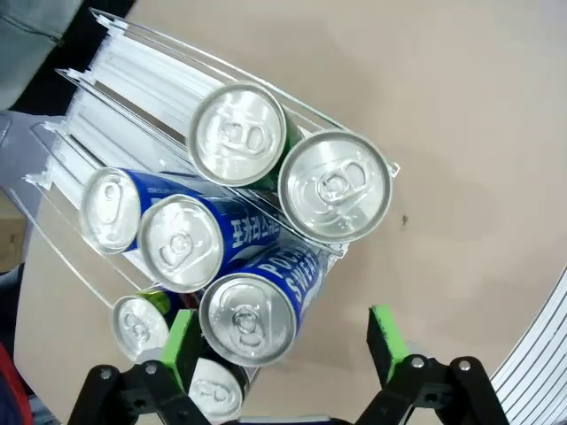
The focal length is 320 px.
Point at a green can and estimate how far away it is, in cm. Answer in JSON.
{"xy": [241, 137], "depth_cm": 15.1}
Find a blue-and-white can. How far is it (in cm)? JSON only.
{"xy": [252, 309], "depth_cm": 15.4}
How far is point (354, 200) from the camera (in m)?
0.143
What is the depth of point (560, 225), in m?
0.239
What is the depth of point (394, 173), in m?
0.268
